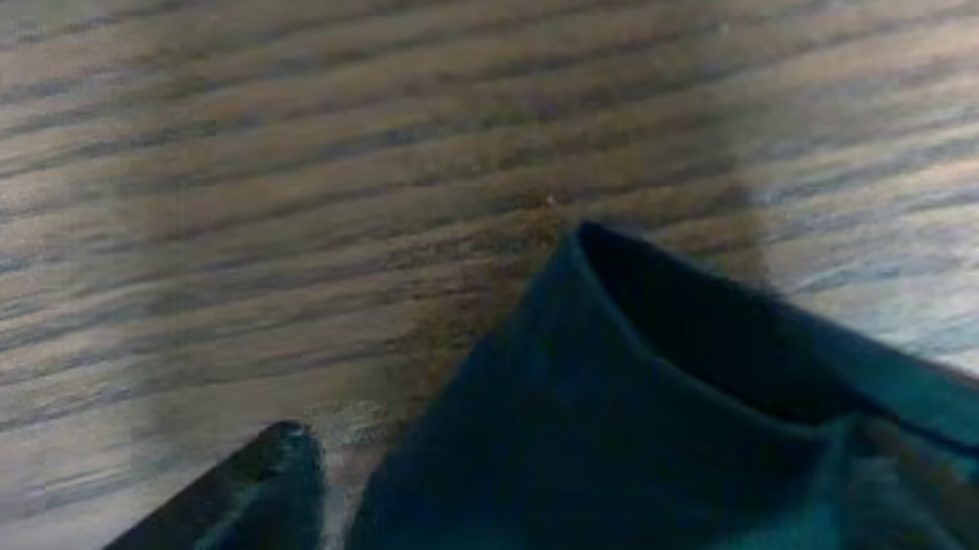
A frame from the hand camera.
jaw tips to the dark garment at [614, 489] forward along the tool axis: 0.4 in
sideways offset of the dark garment at [614, 489] from fingertips: 0.3 in to the right
Vertical direction from the tool axis to the dark garment at [614, 489] in wrist view: down
